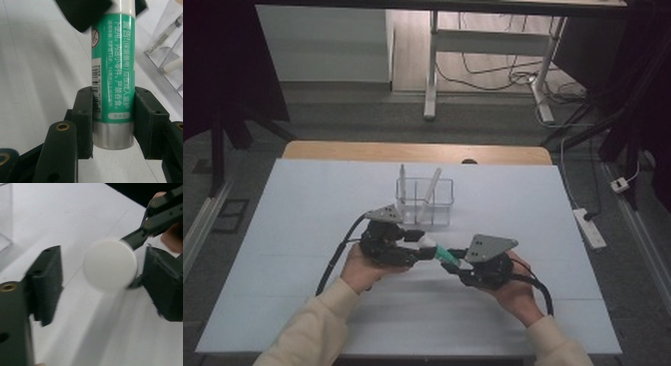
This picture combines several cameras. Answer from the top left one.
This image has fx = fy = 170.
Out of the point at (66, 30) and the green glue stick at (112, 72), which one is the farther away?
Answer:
The point at (66, 30)
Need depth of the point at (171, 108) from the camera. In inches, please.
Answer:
8.0 in
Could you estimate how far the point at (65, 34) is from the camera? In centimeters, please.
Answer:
25.9 cm
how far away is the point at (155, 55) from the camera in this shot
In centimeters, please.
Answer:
24.2 cm
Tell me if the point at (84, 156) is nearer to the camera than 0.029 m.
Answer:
No
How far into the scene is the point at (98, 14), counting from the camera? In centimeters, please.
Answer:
6.9 cm
